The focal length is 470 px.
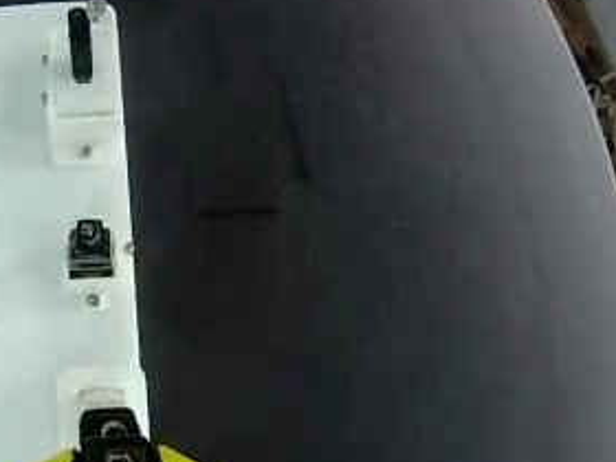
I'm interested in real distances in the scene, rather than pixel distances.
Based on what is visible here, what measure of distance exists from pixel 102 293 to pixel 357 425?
133 mm

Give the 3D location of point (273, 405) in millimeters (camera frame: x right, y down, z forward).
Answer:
(-12, 75, 194)

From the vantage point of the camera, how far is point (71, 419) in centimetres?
14.6

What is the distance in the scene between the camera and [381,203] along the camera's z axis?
0.800 ft

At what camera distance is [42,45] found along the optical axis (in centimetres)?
17.9

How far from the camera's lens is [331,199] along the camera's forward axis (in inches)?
9.07

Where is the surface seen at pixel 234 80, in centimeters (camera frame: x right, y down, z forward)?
(-3.3, -7.6, 22.5)

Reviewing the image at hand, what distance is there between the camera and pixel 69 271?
0.146 meters

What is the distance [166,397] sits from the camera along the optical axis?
17.4 centimetres

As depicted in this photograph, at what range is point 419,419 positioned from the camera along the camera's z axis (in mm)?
227

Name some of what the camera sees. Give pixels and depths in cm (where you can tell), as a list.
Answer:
- black plug [80,62]: 15.2 cm
- black socket [91,249]: 14.7 cm
- white socket block [100,394]

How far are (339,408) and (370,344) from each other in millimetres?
34

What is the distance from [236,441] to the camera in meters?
0.183

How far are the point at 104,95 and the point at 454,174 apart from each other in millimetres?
201

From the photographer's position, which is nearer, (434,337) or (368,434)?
(368,434)

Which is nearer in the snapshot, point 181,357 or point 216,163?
point 181,357

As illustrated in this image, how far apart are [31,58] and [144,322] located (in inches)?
5.19

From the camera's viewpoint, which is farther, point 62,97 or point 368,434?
point 368,434
